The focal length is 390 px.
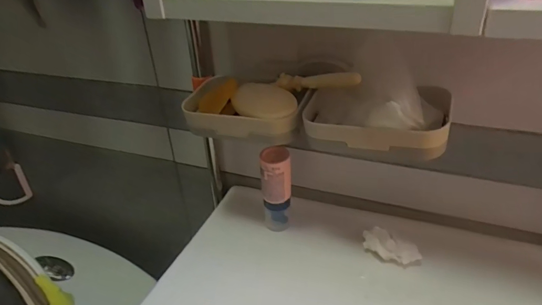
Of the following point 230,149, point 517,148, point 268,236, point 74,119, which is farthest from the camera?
point 74,119

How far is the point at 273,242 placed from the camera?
1.590 ft

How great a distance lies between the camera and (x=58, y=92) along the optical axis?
626 mm

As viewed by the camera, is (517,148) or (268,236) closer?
(517,148)

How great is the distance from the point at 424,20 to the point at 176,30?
32.1 centimetres

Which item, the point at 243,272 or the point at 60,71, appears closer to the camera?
the point at 243,272

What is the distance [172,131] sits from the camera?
1.887 feet

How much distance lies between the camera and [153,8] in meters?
0.32

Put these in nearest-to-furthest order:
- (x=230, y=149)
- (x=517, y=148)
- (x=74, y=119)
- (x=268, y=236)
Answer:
(x=517, y=148) < (x=268, y=236) < (x=230, y=149) < (x=74, y=119)

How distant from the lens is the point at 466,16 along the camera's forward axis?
24.0cm

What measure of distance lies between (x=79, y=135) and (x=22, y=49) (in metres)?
0.16

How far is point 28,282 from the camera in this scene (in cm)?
53.5

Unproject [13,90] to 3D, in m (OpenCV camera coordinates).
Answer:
(-0.449, -0.108, 0.687)

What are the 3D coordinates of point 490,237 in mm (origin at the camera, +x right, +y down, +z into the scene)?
(258, 100, 464)

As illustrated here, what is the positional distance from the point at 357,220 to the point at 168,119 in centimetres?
29.7

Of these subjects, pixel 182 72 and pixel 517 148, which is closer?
pixel 517 148

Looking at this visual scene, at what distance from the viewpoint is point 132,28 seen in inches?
19.78

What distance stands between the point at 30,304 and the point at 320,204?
1.340 feet

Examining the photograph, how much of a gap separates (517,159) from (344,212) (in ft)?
0.66

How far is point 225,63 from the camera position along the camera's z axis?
0.48 m

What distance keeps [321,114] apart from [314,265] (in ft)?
0.60

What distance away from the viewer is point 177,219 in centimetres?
67.1

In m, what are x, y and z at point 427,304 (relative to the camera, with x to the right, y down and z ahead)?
(0.159, 0.154, 0.400)
